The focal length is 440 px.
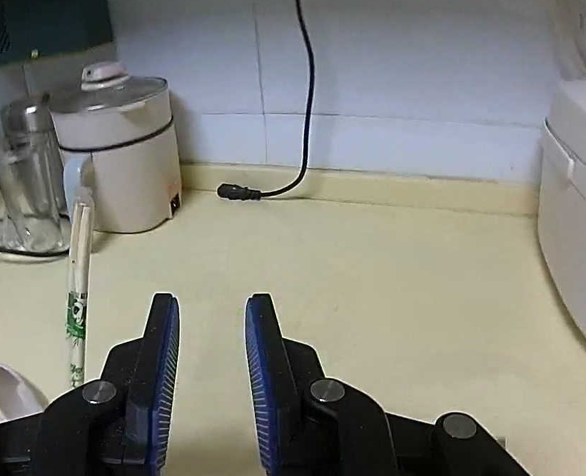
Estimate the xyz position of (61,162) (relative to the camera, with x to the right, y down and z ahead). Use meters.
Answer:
(-0.310, -0.100, 0.528)

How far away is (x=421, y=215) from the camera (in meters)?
0.584

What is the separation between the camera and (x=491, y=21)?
1.516 feet

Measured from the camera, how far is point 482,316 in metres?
0.404

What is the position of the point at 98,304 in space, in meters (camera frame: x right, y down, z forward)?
(-0.207, 0.076, 0.440)

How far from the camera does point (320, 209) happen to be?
0.613 meters

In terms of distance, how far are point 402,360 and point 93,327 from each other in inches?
11.73

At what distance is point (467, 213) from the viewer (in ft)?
1.912

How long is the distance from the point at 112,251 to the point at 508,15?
59.2 cm

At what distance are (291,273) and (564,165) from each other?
1.017 feet

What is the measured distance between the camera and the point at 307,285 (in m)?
0.467

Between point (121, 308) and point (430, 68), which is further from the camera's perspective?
point (430, 68)

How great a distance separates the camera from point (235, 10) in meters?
0.529

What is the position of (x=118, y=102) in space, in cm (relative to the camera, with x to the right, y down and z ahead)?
(-20.5, -16.1, 47.7)

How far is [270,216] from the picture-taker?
60.0 centimetres

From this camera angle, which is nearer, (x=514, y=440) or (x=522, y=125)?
(x=514, y=440)

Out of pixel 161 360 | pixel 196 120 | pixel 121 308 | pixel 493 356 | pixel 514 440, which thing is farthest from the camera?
pixel 196 120

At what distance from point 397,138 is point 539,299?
28.2 cm

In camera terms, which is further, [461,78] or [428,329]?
[461,78]

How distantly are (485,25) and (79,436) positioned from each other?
572mm

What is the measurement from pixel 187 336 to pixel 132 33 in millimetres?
455

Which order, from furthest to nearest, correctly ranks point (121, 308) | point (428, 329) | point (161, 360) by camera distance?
point (121, 308)
point (428, 329)
point (161, 360)

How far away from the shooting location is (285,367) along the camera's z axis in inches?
3.53
